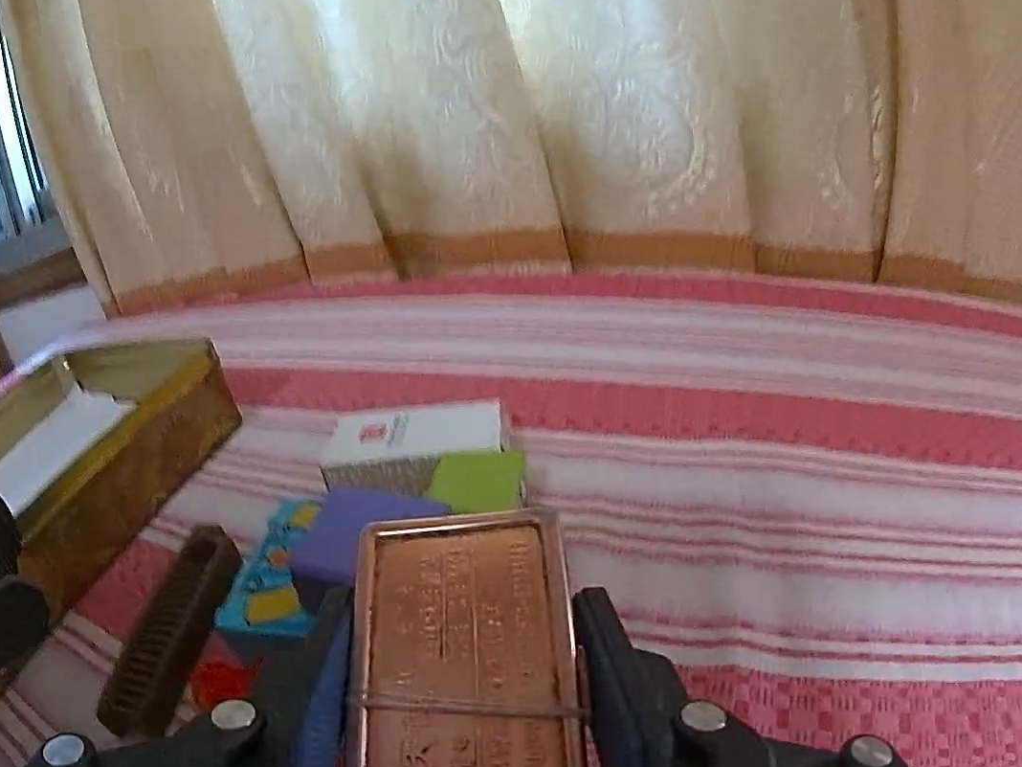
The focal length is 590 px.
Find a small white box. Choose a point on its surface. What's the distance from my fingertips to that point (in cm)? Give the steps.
Where the fingertips would meet: pixel (468, 613), depth ~ 12.9 cm
Small white box: pixel (389, 450), depth ~ 24.1 cm
Forward = object depth - fingertip depth = 24.1 - 12.9 = 11.2 cm
Right of the fingertips ~ -3.1 cm
Down from the fingertips ~ -3.7 cm
Total distance = sqrt(forward**2 + right**2 + down**2) = sqrt(11.2**2 + (-3.1)**2 + (-3.7)**2) = 12.2 cm
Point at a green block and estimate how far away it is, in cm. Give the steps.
Position in the image: (469, 480)
Edge pixels: (431, 482), (522, 482)
Size in pixels = 522 - 431 = 91 px
Actual size ~ 3.3 cm
Distance = focal length * actual size / size in pixels = 590 * 3.3 / 91 = 21.4 cm
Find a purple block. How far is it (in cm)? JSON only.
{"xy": [321, 562], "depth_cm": 15.6}
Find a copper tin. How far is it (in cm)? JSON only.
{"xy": [464, 756], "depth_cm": 8.8}
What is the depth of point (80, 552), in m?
0.227
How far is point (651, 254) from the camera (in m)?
0.435
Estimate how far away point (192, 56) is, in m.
0.402
